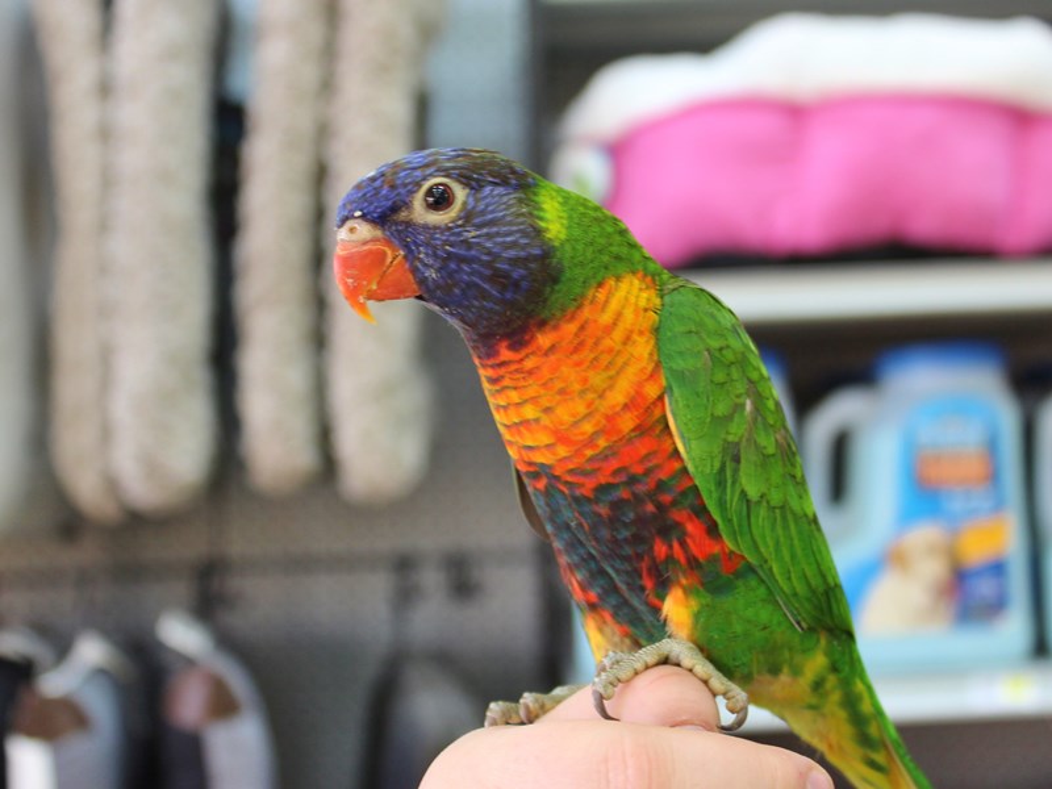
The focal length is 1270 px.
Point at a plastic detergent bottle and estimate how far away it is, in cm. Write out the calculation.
Pixel: (927, 509)
Opposite edges: (909, 346), (946, 667)
Apparent size = sqrt((946 - 909)^2 + (667 - 346)^2) = 323 px
Physical size: about 26.0 cm
Depth = focal length * physical size / apparent size = 1270 * 26.0 / 323 = 102.2 cm
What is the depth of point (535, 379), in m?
0.526
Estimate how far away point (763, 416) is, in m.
0.551
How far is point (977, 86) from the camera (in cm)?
96.6
